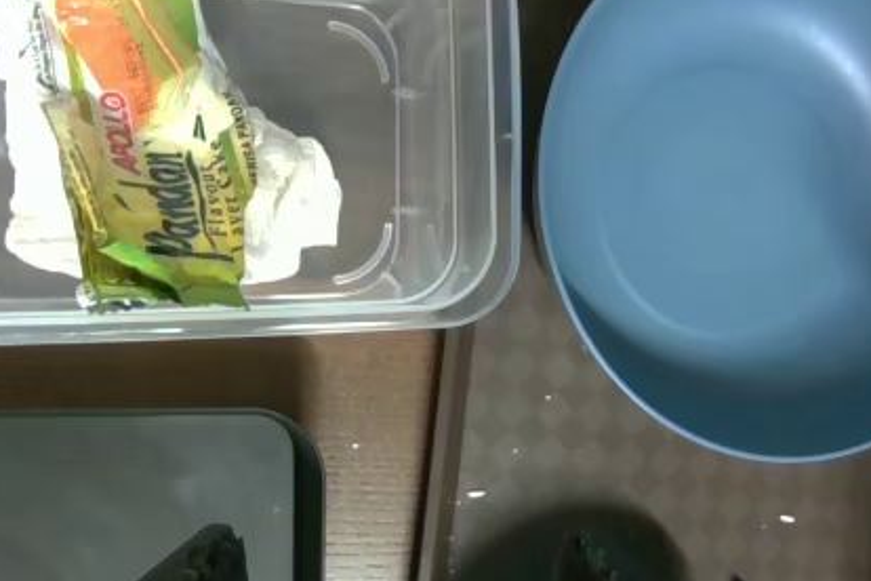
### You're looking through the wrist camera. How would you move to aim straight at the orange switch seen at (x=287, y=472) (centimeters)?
not found

